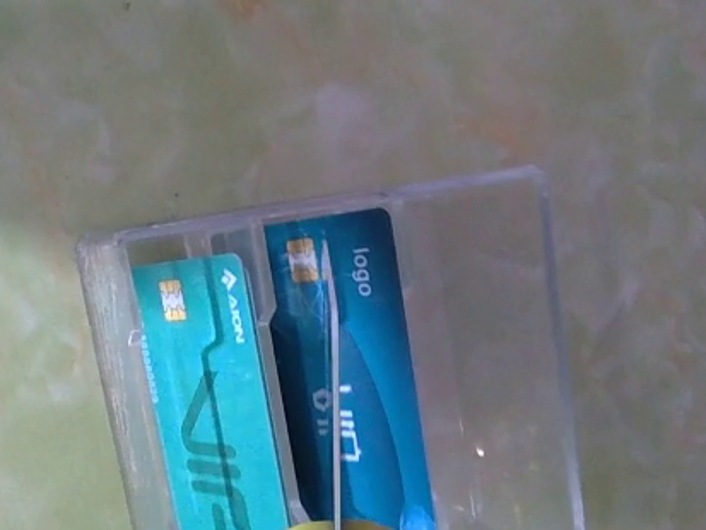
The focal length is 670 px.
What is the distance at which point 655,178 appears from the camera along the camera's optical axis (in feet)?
0.770

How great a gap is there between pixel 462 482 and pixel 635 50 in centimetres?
15.8

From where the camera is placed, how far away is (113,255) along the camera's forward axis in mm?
197

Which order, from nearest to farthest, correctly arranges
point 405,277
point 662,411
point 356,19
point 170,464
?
point 405,277, point 170,464, point 356,19, point 662,411

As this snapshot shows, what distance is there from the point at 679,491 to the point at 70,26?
0.848ft

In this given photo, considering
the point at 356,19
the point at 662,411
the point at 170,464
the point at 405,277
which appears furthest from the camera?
the point at 662,411

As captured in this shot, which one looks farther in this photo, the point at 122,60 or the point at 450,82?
the point at 450,82

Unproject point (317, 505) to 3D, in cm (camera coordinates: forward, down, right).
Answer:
(17.6, 6.5, -1.0)

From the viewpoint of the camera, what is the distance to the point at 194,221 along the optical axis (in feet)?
0.611

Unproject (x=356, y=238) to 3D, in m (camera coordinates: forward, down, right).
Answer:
(0.160, -0.006, 0.001)

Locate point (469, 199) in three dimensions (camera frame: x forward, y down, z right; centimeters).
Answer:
(22.1, -2.1, 3.8)

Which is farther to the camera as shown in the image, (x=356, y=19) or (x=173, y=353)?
(x=356, y=19)

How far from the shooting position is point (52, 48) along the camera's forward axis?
0.630 feet

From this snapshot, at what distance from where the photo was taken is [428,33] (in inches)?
8.48

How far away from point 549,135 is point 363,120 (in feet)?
0.209

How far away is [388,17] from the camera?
21.2 centimetres

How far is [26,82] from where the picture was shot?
19.1cm

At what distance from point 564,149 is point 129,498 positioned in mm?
180

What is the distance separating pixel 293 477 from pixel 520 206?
118 millimetres

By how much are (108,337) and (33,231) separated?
0.038 metres

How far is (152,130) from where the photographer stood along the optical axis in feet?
0.653

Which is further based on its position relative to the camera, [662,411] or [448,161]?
[662,411]

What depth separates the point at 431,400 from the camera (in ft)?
0.726
